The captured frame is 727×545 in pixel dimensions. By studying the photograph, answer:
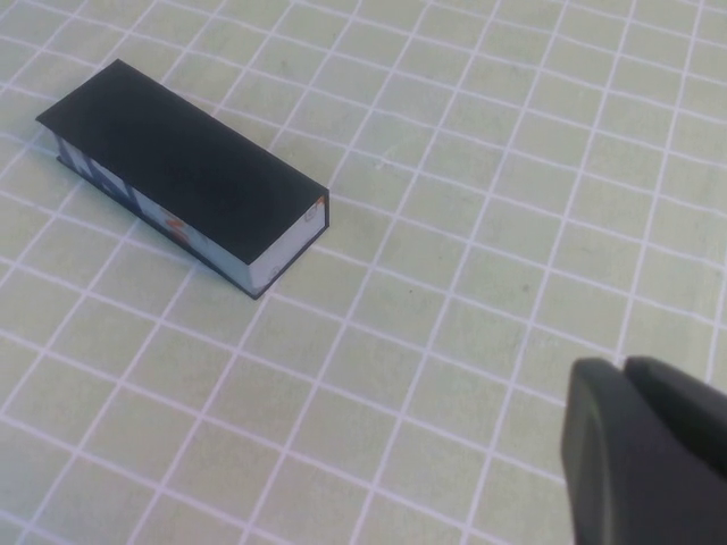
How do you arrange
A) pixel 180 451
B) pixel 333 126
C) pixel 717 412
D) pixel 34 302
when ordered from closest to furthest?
pixel 717 412
pixel 180 451
pixel 34 302
pixel 333 126

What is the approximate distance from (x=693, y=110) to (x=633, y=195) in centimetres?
9.1

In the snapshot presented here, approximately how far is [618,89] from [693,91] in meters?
0.05

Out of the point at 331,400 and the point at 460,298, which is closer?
the point at 331,400

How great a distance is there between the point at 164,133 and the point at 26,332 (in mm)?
132

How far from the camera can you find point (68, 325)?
0.37 m

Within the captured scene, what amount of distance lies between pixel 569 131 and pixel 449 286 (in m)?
0.15

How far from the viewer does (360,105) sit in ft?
1.51

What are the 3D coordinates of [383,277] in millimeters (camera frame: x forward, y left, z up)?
(392, -13, 5)

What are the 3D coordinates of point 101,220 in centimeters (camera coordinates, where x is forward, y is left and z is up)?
(40.8, 15.2, 3.9)

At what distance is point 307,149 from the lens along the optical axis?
17.29 inches

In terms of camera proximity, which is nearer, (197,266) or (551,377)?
(551,377)

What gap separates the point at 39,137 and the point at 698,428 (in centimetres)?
44.1

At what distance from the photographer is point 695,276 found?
39.7cm

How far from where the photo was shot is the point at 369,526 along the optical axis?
32.3 cm

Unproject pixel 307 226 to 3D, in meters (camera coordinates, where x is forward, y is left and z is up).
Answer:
(0.385, 0.030, 0.034)

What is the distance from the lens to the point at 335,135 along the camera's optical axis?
0.45 metres

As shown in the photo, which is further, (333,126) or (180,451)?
(333,126)

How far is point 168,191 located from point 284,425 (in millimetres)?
142

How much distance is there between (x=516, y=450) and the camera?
0.34 meters

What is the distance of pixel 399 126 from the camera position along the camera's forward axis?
451 mm

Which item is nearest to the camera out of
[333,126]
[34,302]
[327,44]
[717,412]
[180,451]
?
[717,412]

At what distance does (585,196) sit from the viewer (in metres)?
0.42
